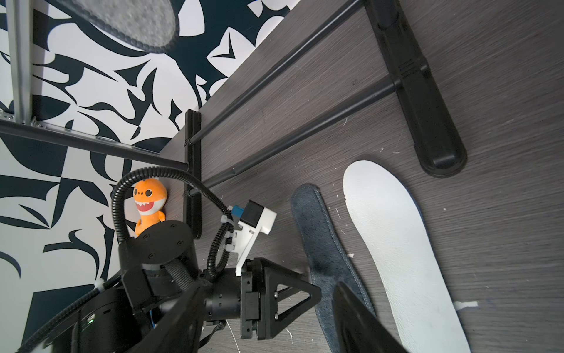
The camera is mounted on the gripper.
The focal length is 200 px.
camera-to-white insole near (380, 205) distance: 25 centimetres
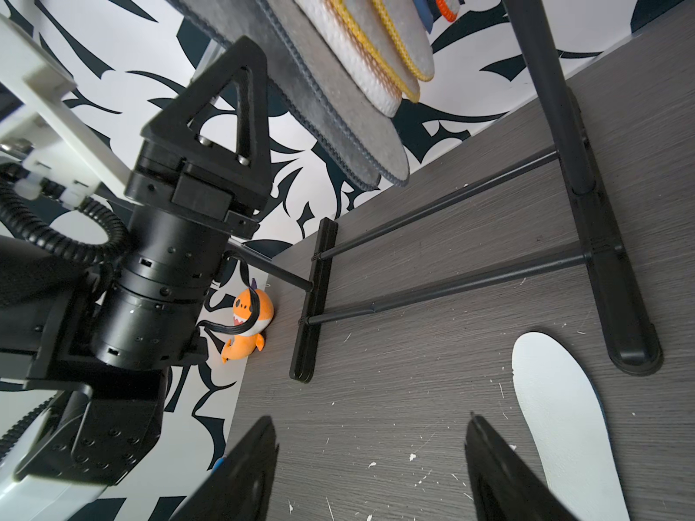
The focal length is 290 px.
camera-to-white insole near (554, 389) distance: 31 centimetres
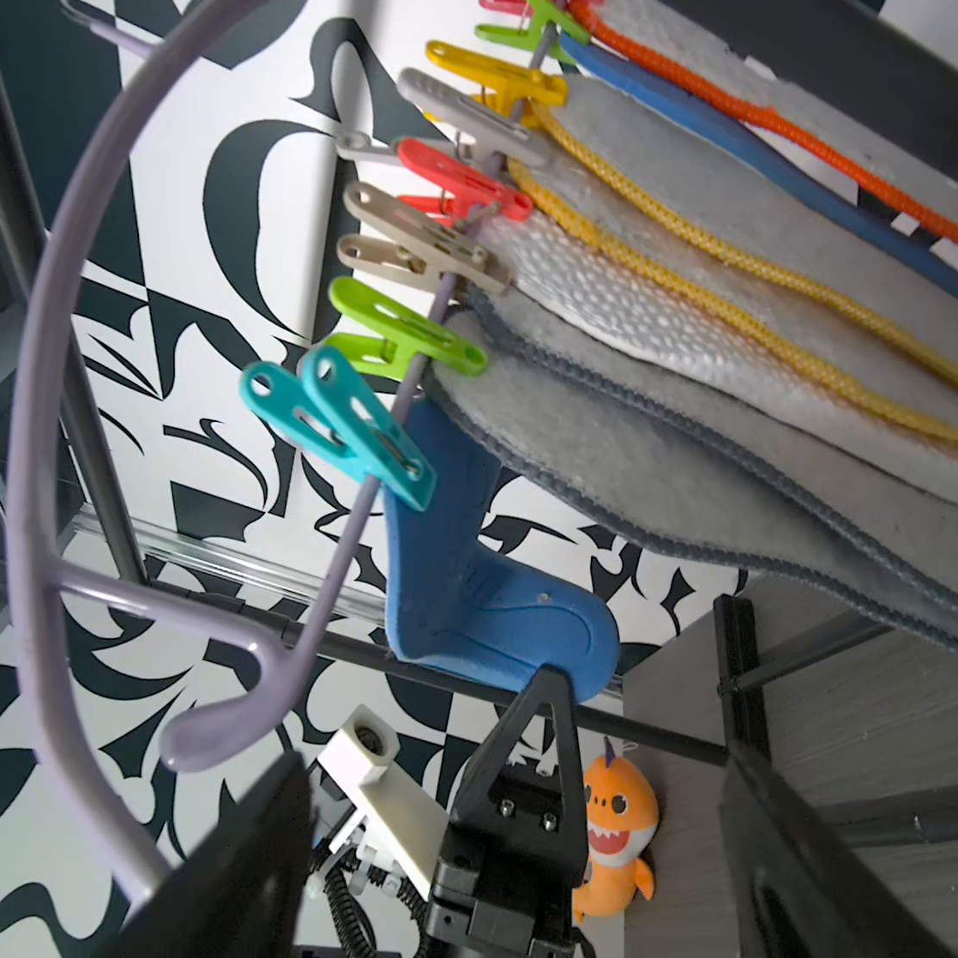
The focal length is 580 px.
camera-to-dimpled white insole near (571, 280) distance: 19 centimetres
